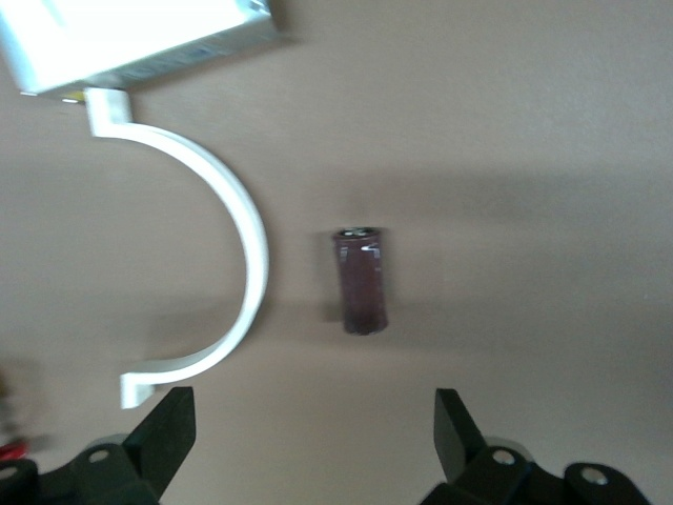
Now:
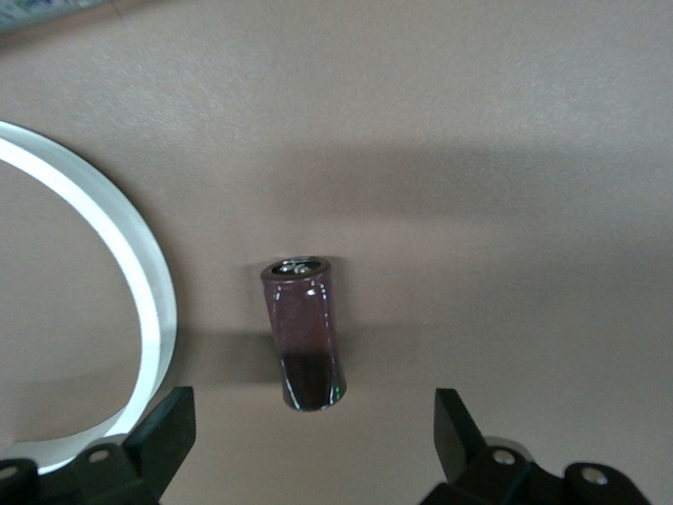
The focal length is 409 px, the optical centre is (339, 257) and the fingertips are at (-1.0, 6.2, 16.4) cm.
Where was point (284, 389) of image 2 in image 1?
[344, 322]
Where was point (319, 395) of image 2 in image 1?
[370, 323]
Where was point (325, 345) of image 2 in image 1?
[376, 289]
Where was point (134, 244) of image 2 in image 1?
[248, 213]
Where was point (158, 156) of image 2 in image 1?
[263, 153]
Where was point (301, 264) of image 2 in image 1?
[360, 230]
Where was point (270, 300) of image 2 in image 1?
[339, 254]
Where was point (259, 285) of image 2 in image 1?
[328, 245]
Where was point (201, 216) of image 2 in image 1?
[290, 197]
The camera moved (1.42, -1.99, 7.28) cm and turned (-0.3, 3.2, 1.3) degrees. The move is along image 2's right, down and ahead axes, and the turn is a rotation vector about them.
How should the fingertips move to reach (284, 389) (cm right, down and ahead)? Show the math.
Same point in image 1: (344, 322)
Lens distortion: small
With the camera's turn undone = (344, 322) rotated by (0.3, -3.2, -1.3) degrees = (323, 320)
Disparity in y = 320 − 389 = -69 px
Pixels from centre = 320 − 257 = 63 px
Depth = (focal length × move down − pixels from centre × move ahead) ÷ disparity = (409 × (-1.99) − 63 × 7.28) ÷ (-69) = (-813.91 − 458.64) ÷ (-69) = -1272.55 ÷ (-69) = 18.4 cm
Right of the camera = (x − centre x) × depth ÷ focal length = (284 − 339) × 18.4 ÷ 409 = -2.5 cm
Down from the camera = (y − centre y) × depth ÷ focal length = (389 − 257) × 18.4 ÷ 409 = 5.9 cm
Offset = (right, down, depth) − fingertips = (-2.5, 5.9, 18.4) − (-1.0, 6.2, 16.4) = (-1.5, -0.3, 2.0) cm
Is that point where the fingertips would close? no
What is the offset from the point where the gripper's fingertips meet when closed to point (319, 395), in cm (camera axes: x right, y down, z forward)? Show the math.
Same point in image 1: (370, 323)
Lens distortion: small
With the camera's turn undone = (370, 323) rotated by (0.3, -3.2, -1.3) degrees = (349, 320)
Disparity in y = 320 − 395 = -75 px
Pixels from centre = 320 − 257 = 63 px
Depth = (focal length × move down − pixels from centre × move ahead) ÷ disparity = (409 × (-1.99) − 63 × 7.28) ÷ (-75) = (-813.91 − 458.64) ÷ (-75) = -1272.55 ÷ (-75) = 17.0 cm
Right of the camera = (x − centre x) × depth ÷ focal length = (319 − 339) × 17.0 ÷ 409 = -0.8 cm
Down from the camera = (y − centre y) × depth ÷ focal length = (395 − 257) × 17.0 ÷ 409 = 5.7 cm
Offset = (right, down, depth) − fingertips = (-0.8, 5.7, 17.0) − (-1.0, 6.2, 16.4) = (0.2, -0.5, 0.6) cm
Is that point where the fingertips would close? maybe
